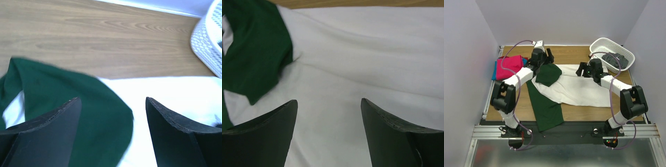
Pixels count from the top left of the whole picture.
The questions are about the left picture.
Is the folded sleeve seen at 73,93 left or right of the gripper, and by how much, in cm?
left: 8.2 cm
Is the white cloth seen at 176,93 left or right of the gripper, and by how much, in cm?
right: 16.8 cm
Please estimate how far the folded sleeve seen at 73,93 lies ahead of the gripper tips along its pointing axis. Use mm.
83 mm
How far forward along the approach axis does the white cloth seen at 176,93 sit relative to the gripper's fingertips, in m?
0.150 m
